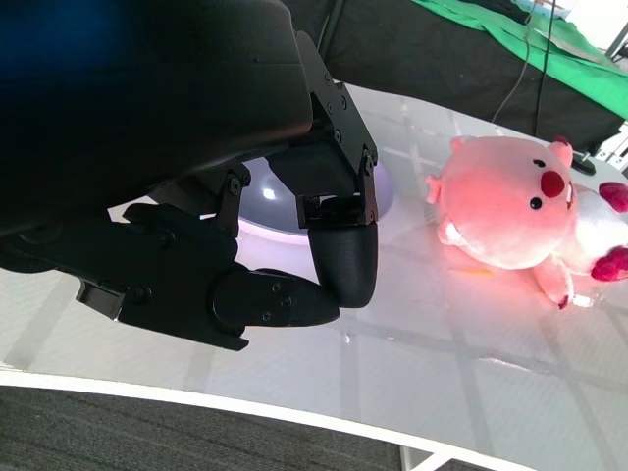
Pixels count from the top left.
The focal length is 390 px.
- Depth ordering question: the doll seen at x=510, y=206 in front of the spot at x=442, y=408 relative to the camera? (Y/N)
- N.
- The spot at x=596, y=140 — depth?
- Estimated at 89.4 centimeters.
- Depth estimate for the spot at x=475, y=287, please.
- Looks like 34.0 centimeters.
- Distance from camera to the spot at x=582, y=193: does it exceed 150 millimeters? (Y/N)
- Y.
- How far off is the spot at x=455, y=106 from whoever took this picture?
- The camera is 94.5 centimeters from the spot at x=455, y=106.
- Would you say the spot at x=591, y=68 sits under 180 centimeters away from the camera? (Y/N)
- Y.
